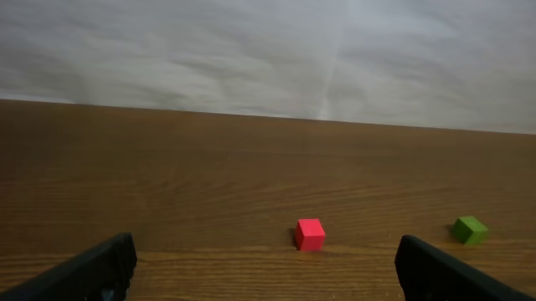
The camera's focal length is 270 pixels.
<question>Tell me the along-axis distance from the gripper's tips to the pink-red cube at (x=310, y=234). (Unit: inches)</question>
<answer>6.6 inches</answer>
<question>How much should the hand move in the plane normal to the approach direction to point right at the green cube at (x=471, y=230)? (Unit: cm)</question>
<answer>26.2 centimetres to the right / 17.7 centimetres down</answer>
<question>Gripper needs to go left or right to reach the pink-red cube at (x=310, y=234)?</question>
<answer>Right</answer>
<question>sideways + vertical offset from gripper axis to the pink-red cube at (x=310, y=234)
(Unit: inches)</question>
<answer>1.7 inches to the right / 5.9 inches down</answer>
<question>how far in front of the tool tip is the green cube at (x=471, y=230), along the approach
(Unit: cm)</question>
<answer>21.7 centimetres</answer>
